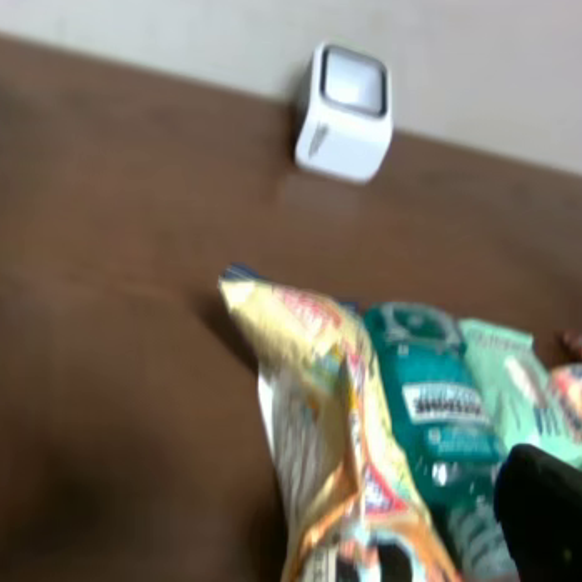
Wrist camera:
How far do the fingertips need to slide left or right to match up with the chip bag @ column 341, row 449? No need to be exact.
=> right by 5 cm
Would the hand remain short of the chip bag following a 20 cm forward move along its axis? Reply YES or NO.
=> NO
